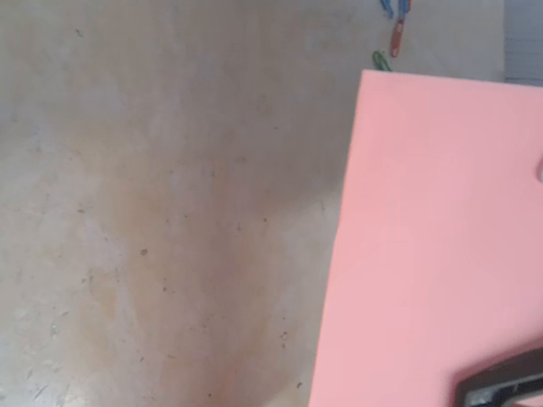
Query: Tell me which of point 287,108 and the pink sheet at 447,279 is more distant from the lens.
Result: Point 287,108 is more distant.
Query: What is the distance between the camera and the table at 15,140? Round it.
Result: It's 0.15 metres away.
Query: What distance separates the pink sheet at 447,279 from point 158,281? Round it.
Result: My estimate is 0.11 metres.
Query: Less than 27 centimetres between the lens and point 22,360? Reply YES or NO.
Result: YES
